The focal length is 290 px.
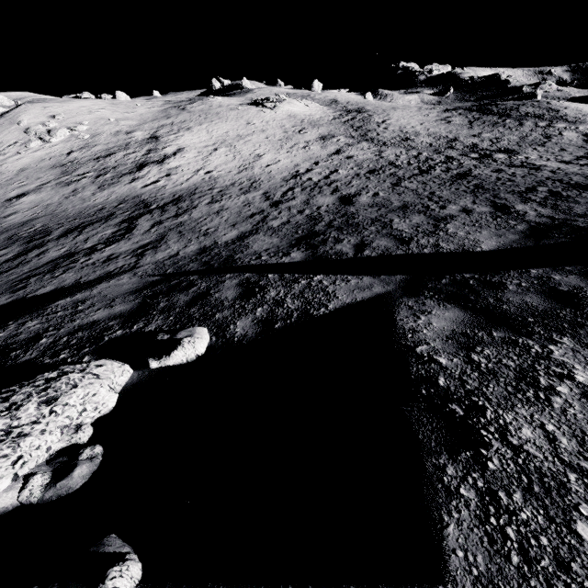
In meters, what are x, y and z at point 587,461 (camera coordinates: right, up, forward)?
(1.72, -0.98, 1.72)

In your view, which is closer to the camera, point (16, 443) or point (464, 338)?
point (16, 443)

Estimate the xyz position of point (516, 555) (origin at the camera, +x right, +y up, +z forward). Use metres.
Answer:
(0.98, -1.15, 1.29)

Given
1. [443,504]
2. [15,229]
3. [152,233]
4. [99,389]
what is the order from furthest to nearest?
[15,229] → [152,233] → [99,389] → [443,504]

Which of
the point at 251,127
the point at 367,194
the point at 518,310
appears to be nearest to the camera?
the point at 518,310

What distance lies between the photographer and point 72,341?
4.73 meters

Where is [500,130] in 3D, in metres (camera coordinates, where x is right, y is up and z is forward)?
(17.52, 13.93, 24.97)

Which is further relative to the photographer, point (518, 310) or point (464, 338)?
point (518, 310)

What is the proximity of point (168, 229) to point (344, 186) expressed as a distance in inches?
325

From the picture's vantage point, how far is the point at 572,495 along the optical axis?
153 cm

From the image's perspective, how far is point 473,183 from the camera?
1224cm

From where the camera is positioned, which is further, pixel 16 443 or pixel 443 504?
pixel 16 443

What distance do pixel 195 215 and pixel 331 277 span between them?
30.1 feet

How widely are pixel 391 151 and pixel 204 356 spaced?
22.1 meters

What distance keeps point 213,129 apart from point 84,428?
1240 inches

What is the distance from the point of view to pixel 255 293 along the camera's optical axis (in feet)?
18.7

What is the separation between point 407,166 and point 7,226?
826 inches

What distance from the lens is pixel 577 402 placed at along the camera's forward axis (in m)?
2.20

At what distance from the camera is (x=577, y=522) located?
4.62 feet

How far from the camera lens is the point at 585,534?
1357mm

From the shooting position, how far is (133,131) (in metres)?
27.7

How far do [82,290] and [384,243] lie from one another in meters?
7.53

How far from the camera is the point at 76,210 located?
49.7 feet
